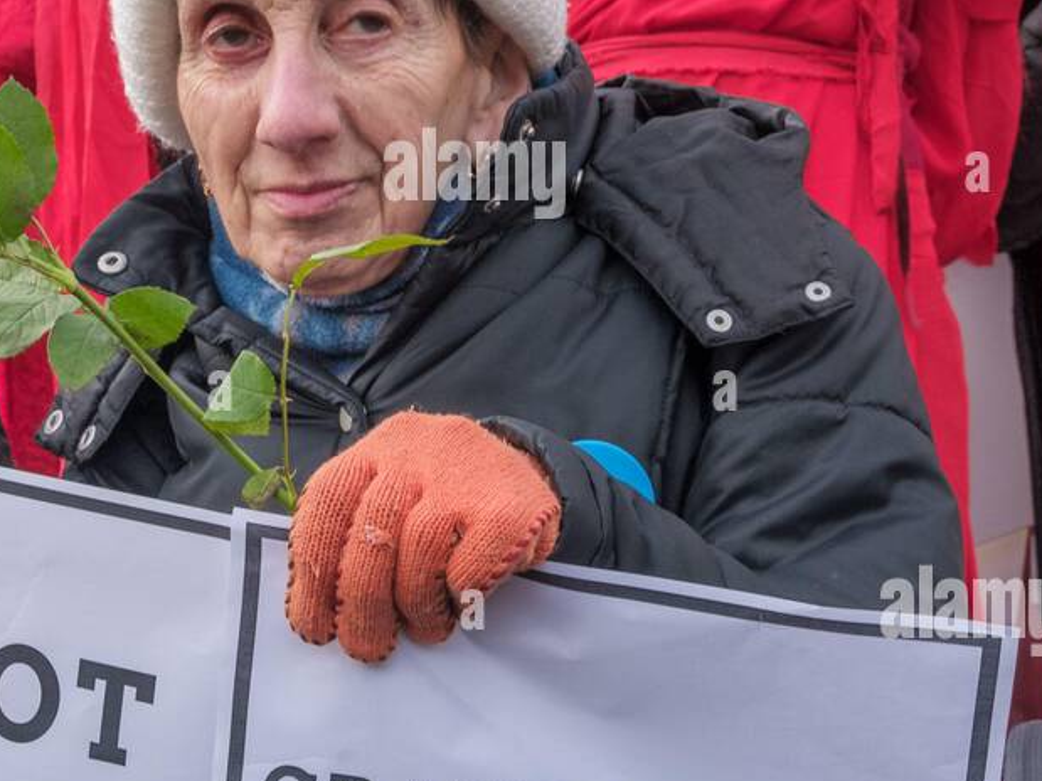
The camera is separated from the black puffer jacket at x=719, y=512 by 6.6 feet.
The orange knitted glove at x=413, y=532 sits 5.8 feet from the camera.
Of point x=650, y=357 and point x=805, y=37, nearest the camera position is point x=650, y=357.
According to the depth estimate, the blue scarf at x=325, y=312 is 6.9 feet from the camera.
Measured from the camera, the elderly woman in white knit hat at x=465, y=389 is 6.7 feet away.
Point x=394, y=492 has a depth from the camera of 5.8 feet.
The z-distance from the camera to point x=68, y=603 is 6.3 feet.
